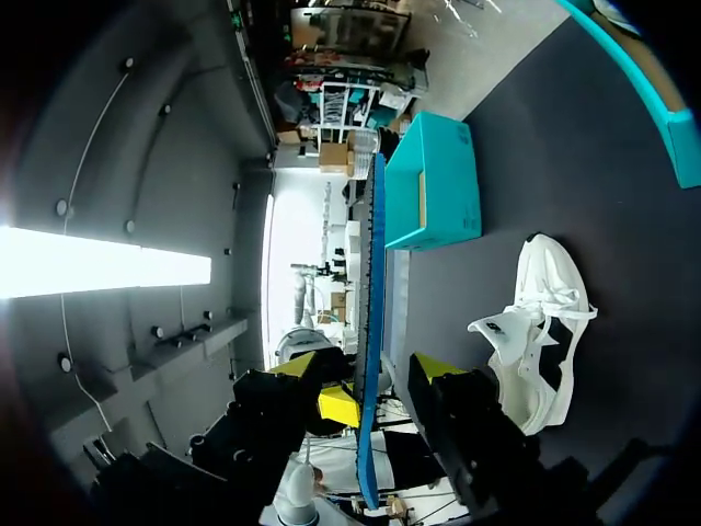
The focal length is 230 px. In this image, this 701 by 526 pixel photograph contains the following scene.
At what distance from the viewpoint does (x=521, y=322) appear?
0.719 ft

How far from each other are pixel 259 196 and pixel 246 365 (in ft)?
12.345

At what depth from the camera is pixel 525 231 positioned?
0.324 m

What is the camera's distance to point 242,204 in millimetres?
4385

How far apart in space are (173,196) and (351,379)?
3516 mm

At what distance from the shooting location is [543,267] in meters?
0.231

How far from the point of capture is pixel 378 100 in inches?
111.31

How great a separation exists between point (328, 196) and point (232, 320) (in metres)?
3.151

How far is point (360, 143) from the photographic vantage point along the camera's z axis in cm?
262.0

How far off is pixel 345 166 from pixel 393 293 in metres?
2.018

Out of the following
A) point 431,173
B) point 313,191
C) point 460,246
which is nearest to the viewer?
point 431,173

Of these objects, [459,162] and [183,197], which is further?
[183,197]

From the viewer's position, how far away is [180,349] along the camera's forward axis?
216.5 cm

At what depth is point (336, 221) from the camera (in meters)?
4.274

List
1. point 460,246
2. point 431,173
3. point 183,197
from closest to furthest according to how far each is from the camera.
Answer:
point 431,173 < point 460,246 < point 183,197

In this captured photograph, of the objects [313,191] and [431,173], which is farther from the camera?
[313,191]

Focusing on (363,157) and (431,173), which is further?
(363,157)

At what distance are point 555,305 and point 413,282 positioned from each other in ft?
2.224

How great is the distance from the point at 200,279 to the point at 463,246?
246.1cm

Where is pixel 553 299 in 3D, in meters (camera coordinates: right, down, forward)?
(0.220, 0.035, 0.202)

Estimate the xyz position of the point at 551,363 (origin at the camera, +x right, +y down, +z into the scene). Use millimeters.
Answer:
(224, 112, 192)

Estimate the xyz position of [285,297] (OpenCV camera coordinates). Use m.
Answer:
(-1.670, 0.572, 4.565)

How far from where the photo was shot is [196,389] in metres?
2.666
